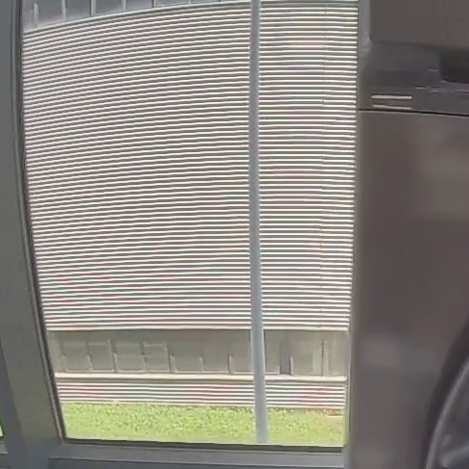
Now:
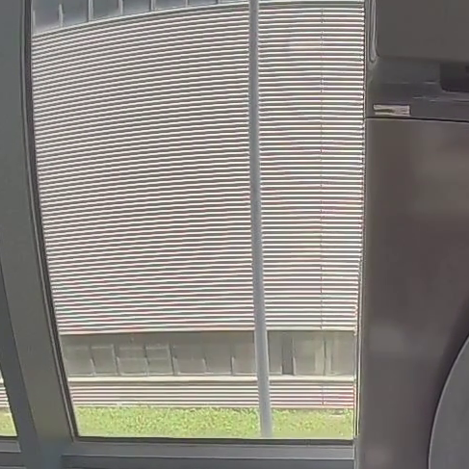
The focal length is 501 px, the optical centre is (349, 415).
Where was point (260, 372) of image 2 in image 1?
[256, 371]
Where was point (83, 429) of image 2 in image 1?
[72, 429]
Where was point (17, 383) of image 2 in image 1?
[3, 384]
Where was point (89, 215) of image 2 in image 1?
[82, 212]
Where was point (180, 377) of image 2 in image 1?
[174, 380]
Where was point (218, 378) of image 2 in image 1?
[214, 377]
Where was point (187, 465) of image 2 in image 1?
out of view
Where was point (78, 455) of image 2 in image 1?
[65, 457]
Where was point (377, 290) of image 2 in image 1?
[370, 288]
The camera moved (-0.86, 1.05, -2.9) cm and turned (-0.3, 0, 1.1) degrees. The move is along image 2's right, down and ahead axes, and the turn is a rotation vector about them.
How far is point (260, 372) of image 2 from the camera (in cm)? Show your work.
Same point in image 1: (256, 371)
Lens distortion: small
Without the rotation = (256, 371) rotated by (0.3, 0, -1.1) degrees = (255, 370)
Shift in x = 255 - 260 = -5 px, too small to triangulate
Estimated depth ~ 120.5 cm
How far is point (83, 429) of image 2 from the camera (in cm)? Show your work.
Same point in image 1: (72, 429)
Lens distortion: too large to triangulate
Estimated depth ~ 127.7 cm
